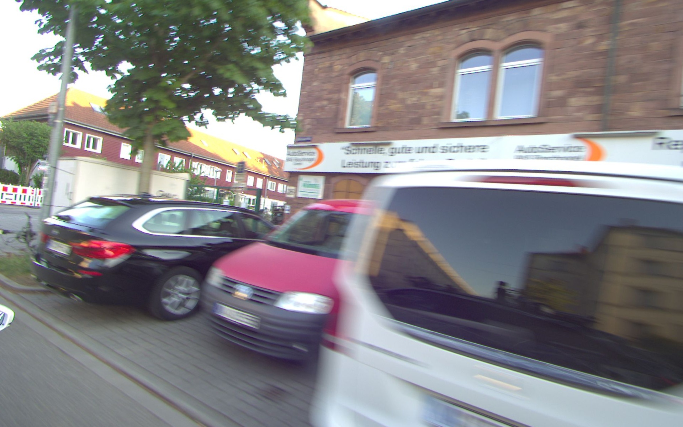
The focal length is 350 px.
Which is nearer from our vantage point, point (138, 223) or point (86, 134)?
point (138, 223)

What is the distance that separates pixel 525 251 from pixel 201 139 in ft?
138

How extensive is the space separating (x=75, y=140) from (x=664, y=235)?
37.5 m

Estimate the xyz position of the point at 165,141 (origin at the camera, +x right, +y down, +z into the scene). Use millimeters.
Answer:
(-3665, -1612, 7244)

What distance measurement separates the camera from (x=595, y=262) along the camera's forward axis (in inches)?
52.0

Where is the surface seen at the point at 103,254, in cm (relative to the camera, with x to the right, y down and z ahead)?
(-246, 31, 362)

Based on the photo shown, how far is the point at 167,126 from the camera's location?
6.88 meters

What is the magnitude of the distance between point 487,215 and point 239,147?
46463mm

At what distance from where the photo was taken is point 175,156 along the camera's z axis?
33.5m

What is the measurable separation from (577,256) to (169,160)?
120 ft

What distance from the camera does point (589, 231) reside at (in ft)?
4.50

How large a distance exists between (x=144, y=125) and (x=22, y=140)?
22119mm

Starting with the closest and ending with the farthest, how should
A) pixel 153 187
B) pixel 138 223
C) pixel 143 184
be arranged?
pixel 138 223, pixel 143 184, pixel 153 187

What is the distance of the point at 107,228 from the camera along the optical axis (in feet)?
12.7

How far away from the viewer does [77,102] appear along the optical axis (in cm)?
2801

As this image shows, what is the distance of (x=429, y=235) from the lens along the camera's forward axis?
5.57 ft

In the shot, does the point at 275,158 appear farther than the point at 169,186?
Yes

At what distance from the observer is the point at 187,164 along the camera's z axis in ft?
114

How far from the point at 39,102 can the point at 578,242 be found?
39.4m

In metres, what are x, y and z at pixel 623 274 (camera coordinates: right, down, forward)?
(1.03, 0.18, 1.29)

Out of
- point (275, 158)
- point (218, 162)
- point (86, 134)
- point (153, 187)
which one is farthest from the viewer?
point (275, 158)

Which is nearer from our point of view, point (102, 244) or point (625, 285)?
point (625, 285)

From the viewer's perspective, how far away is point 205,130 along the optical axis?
27.6ft
